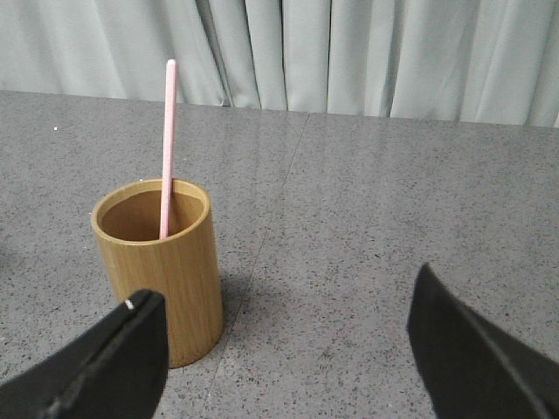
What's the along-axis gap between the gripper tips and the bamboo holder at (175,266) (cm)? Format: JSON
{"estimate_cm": 15.9}
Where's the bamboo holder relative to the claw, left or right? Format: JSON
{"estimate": "left"}
